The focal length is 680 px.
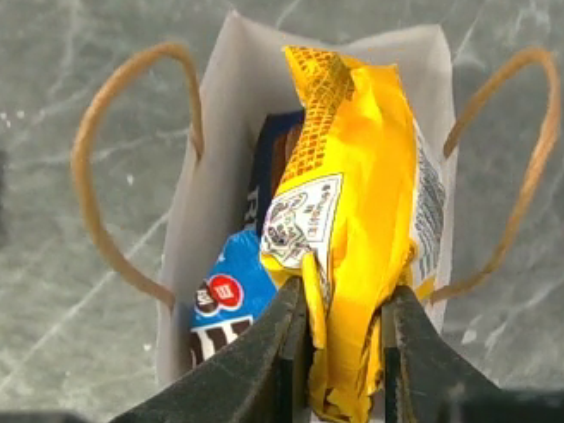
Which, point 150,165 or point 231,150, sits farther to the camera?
point 150,165

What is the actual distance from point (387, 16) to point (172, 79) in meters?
0.157

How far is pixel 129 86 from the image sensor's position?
0.471 metres

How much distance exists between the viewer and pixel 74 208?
45.3 centimetres

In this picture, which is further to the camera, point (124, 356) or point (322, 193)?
point (124, 356)

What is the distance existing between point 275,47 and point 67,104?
0.789ft

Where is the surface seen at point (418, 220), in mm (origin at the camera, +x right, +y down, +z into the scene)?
(30, 2, 146)

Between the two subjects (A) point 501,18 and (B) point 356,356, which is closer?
(B) point 356,356

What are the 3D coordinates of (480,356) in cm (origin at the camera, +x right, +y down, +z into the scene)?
(12.7, 9.4, 42.2)

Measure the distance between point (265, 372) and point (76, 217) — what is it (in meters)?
0.381

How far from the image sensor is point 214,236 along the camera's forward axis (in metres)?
0.276

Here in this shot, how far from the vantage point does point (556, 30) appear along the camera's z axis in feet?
1.564

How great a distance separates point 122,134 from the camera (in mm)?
463

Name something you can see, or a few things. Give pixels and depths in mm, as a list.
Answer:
- blue packet [231,296]: 233 mm
- yellow-orange snack packet [351,200]: 141 mm

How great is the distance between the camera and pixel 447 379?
0.088m

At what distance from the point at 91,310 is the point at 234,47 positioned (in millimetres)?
234

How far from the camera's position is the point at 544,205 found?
44.5 cm

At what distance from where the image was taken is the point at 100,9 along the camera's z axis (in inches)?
19.13
